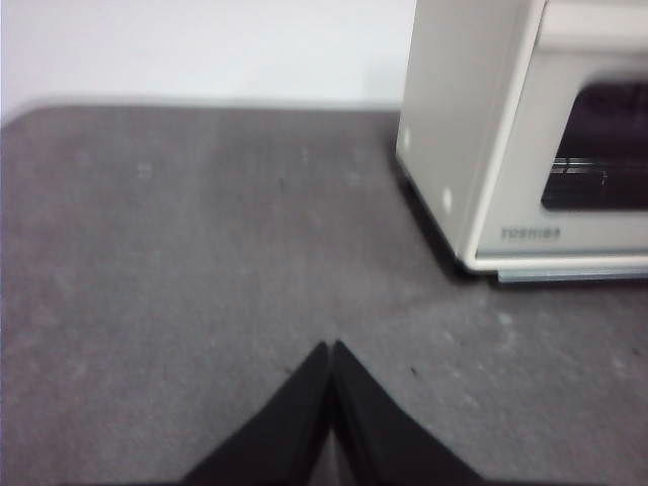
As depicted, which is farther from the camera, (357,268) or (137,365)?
(357,268)

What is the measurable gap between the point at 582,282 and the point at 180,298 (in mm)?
296

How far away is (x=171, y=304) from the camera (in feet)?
1.012

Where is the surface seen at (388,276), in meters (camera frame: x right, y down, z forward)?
(0.043, 0.025, 0.346)

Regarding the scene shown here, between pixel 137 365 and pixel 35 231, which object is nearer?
pixel 137 365

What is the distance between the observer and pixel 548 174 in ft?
0.910

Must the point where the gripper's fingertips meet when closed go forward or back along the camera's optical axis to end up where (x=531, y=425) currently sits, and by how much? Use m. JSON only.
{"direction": "forward", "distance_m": 0.121}

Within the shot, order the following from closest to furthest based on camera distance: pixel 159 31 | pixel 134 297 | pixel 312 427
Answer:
1. pixel 312 427
2. pixel 134 297
3. pixel 159 31

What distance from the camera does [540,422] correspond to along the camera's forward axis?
0.246 metres

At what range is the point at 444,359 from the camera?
28.0 cm

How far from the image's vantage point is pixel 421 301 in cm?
32.5

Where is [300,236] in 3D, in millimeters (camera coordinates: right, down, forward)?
(-27, -6, 388)

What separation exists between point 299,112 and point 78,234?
375 mm

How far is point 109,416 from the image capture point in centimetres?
23.5

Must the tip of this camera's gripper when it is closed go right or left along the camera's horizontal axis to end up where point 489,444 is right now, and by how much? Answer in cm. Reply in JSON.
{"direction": "right", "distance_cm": 7.9}

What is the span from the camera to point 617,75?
247 millimetres

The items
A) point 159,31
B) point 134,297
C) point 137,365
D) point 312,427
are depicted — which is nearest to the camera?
point 312,427

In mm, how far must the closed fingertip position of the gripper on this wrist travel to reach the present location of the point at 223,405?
145

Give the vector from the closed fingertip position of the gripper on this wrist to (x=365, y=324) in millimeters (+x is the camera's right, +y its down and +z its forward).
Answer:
(21, 24, 179)

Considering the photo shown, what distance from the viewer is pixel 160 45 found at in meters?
0.628

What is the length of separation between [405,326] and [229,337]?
0.113m

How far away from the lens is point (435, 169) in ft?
1.170

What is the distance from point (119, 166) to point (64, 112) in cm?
20.6

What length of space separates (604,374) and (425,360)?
10.7 cm

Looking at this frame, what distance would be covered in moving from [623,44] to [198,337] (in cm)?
28.6

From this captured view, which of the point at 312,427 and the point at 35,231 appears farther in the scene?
the point at 35,231

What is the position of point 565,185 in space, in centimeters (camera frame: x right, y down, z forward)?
(14.4, -3.6, 28.5)
